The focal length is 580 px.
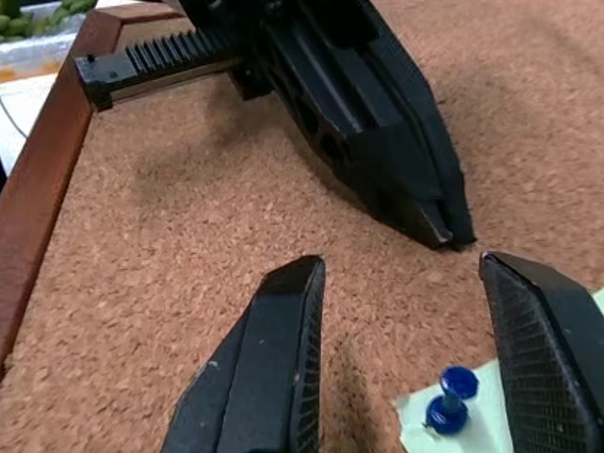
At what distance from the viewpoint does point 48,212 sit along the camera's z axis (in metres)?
0.165

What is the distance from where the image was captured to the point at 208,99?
0.206 meters

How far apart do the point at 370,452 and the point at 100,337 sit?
2.60 inches

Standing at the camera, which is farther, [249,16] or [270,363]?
[249,16]

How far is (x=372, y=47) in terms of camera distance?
144 millimetres

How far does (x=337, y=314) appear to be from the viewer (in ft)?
0.424

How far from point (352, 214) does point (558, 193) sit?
0.057 meters

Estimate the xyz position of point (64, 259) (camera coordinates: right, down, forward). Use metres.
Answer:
(-0.061, 0.008, 0.152)

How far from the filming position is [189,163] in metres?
0.179

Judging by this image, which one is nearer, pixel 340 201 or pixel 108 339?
pixel 108 339

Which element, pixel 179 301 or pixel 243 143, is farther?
pixel 243 143

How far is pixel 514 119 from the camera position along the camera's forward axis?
0.178 metres

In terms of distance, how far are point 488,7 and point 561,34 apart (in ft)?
0.125

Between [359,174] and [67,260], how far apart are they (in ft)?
0.257

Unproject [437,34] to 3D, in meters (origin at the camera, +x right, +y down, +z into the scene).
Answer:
(0.056, -0.079, 0.229)

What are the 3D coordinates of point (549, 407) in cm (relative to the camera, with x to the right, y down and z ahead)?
(3.1, 2.3, 7.0)

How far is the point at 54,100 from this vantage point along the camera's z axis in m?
0.212

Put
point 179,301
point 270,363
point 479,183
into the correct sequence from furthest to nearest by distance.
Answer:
point 479,183
point 179,301
point 270,363

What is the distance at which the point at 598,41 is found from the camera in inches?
8.37

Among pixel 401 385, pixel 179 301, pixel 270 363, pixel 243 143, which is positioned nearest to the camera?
pixel 270 363

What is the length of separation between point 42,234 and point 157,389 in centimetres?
6.4

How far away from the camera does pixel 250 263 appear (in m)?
0.144

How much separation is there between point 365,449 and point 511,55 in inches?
6.44
